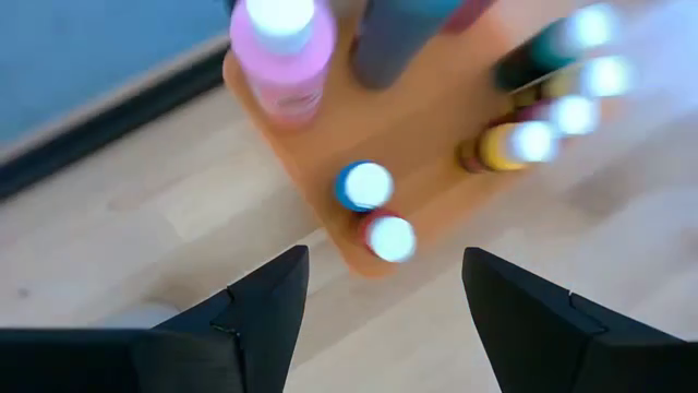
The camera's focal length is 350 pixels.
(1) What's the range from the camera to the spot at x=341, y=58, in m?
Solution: 0.308
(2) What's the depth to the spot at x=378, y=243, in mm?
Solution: 214
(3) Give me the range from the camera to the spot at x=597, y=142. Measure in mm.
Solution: 343
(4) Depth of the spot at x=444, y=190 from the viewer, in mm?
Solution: 322
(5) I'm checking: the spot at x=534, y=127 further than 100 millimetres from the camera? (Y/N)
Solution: Y
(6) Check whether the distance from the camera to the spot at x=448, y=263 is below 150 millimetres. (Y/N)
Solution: N
